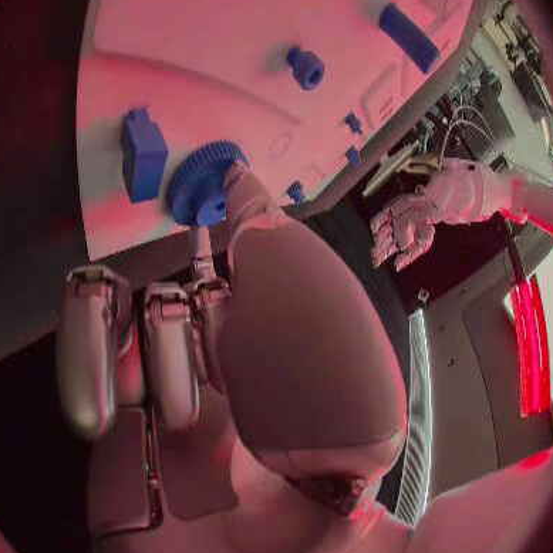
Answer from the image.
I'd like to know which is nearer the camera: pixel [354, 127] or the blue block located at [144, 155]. blue block located at [144, 155]
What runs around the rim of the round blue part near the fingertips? Small gear-like teeth
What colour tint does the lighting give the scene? A pinkish-red tint
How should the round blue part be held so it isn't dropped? Pinch it firmly by opposite edges
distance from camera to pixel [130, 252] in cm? 11.3
